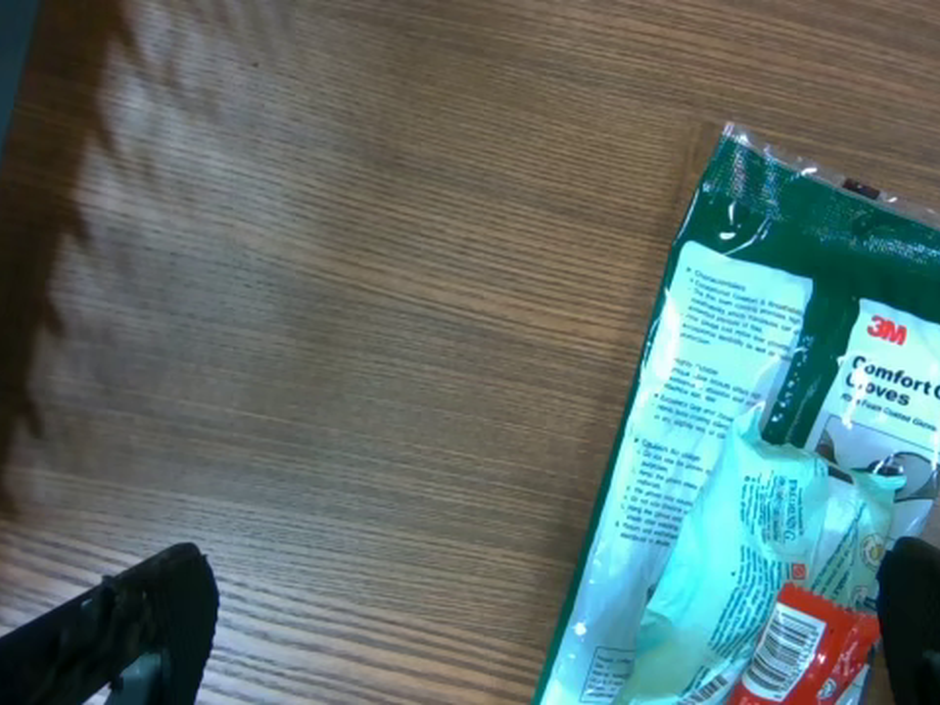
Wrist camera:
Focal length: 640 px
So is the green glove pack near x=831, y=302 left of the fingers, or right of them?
The answer is right.
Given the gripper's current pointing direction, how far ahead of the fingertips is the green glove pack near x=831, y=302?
Something like 0.155 metres.
